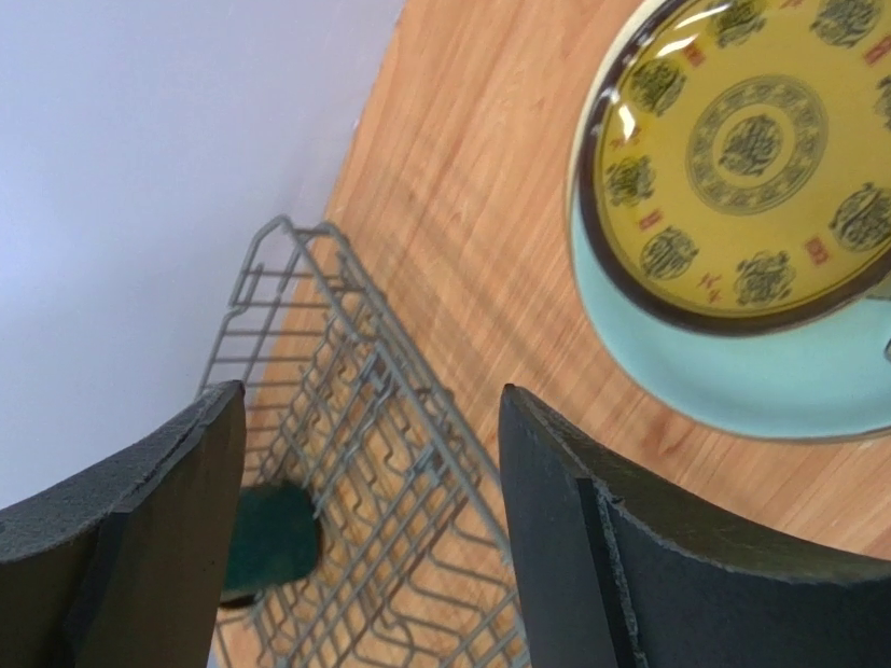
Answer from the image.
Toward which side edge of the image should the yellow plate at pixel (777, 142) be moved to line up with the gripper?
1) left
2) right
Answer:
1
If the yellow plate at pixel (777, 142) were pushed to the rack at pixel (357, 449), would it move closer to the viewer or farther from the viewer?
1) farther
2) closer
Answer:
1
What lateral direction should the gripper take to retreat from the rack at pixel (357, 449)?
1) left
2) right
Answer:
2
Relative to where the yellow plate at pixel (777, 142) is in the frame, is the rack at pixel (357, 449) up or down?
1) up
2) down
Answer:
2
